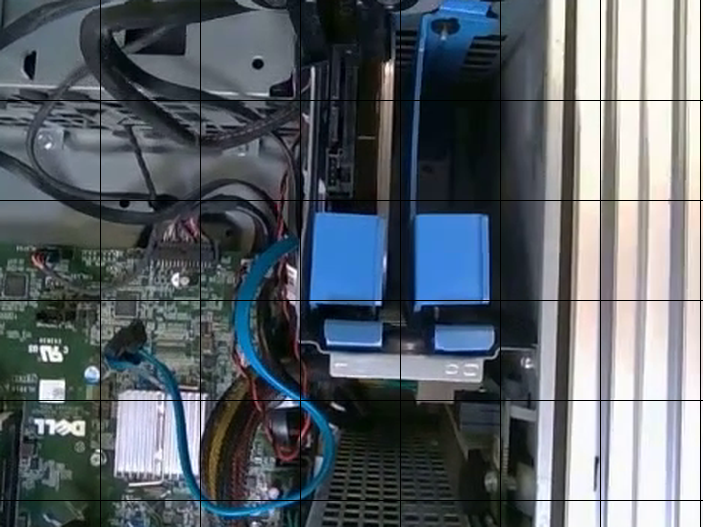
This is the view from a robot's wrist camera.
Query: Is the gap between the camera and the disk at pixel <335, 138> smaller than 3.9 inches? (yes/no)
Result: no
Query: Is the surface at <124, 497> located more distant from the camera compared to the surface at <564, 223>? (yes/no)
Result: yes
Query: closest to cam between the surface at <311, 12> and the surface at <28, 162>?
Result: surface at <311, 12>
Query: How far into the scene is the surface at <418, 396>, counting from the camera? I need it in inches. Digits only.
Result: 9.1
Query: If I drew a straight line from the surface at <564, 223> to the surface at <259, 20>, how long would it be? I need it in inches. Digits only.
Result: 5.7
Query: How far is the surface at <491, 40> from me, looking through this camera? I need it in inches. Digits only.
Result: 8.4
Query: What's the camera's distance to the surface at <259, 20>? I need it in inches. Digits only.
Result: 9.1
